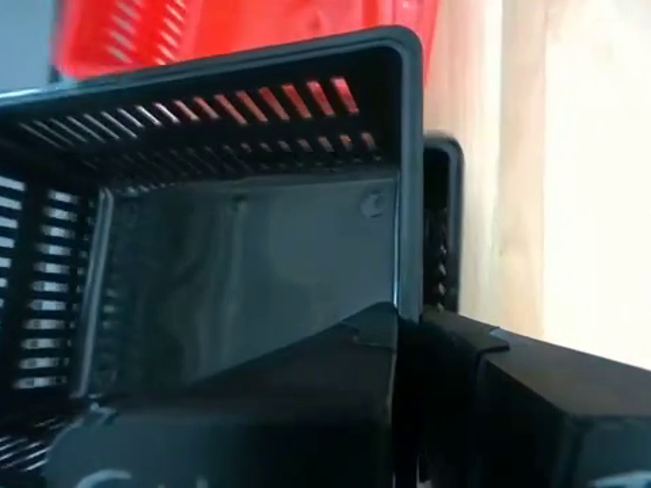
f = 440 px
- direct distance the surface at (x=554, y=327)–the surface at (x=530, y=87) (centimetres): 18.8
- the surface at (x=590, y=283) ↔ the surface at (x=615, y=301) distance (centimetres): 2.0
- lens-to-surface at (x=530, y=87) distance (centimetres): 33.5
